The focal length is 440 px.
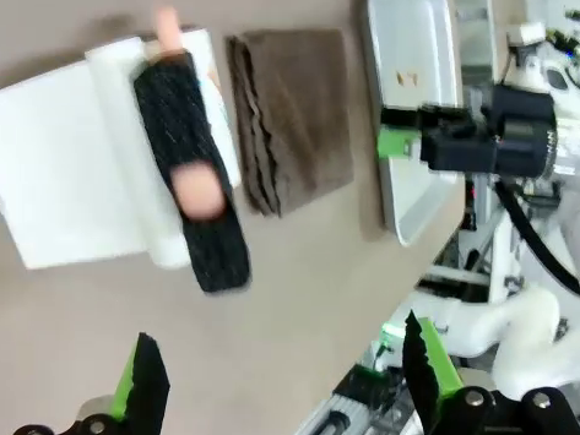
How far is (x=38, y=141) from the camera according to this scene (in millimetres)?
199

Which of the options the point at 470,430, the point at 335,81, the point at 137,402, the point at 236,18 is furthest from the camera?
the point at 335,81

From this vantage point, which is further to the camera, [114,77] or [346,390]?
[346,390]

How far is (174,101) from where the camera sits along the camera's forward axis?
12.9 centimetres

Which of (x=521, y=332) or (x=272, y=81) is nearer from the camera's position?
(x=272, y=81)

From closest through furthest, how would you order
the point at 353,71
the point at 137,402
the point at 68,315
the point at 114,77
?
the point at 137,402 → the point at 114,77 → the point at 68,315 → the point at 353,71

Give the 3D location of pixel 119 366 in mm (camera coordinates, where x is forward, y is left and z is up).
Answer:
(294, 124, -109)

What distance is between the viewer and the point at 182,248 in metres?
0.21

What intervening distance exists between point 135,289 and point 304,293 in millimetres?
220

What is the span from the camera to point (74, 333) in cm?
26.2

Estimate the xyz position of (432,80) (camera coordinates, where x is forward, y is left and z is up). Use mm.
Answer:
(717, -247, 238)

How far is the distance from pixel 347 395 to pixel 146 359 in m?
0.83

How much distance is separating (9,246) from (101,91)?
0.12 metres

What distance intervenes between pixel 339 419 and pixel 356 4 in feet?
2.60

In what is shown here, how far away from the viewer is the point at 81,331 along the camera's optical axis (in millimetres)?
267

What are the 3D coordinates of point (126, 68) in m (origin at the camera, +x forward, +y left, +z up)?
(0.175, 0.070, 0.065)

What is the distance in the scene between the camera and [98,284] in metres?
0.28

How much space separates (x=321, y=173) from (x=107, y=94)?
30.0 centimetres

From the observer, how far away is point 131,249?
225mm

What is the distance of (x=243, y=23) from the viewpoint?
0.35 m

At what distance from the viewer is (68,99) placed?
0.625 ft

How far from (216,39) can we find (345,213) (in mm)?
267
